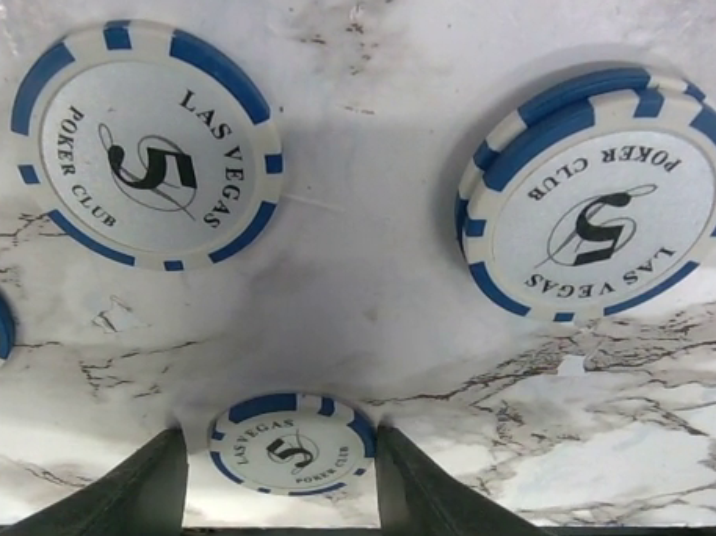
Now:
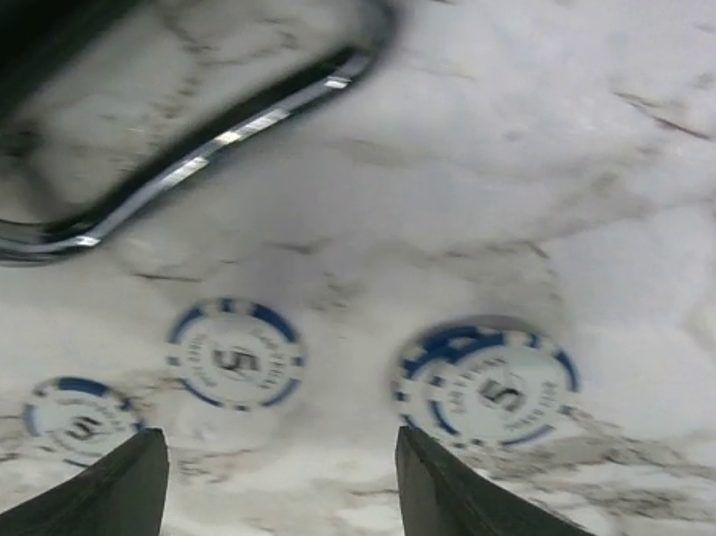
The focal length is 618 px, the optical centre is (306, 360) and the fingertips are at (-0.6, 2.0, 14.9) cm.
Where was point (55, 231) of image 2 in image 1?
out of view
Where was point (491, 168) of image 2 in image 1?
out of view
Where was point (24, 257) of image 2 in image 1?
out of view
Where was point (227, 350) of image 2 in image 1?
[131, 145]
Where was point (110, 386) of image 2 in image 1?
out of view
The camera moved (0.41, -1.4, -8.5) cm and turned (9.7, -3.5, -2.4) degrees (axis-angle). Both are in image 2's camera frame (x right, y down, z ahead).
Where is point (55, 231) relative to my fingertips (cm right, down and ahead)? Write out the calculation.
Match in image 1: out of view, so can't triangulate
Depth by eye ≈ 15.2 cm
Right of the camera = (x - centre x) · depth / focal length = (55 - 306) · 15.2 / 618 = -6.2 cm
Down from the camera = (y - centre y) · depth / focal length = (231 - 360) · 15.2 / 618 = -3.2 cm
Offset = (right, down, depth) - fingertips = (-6.2, -3.2, 15.2) - (-0.6, 2.0, 14.9) = (-5.6, -5.2, 0.3) cm
Is that point where the fingertips would close? no
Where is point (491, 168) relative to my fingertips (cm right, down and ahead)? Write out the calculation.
Match in image 1: out of view, so can't triangulate
Depth by eye ≈ 14.4 cm
Right of the camera = (x - centre x) · depth / focal length = (491 - 306) · 14.4 / 618 = 4.3 cm
Down from the camera = (y - centre y) · depth / focal length = (168 - 360) · 14.4 / 618 = -4.5 cm
Offset = (right, down, depth) - fingertips = (4.3, -4.5, 14.4) - (-0.6, 2.0, 14.9) = (4.9, -6.5, -0.5) cm
Is that point where the fingertips would close? no
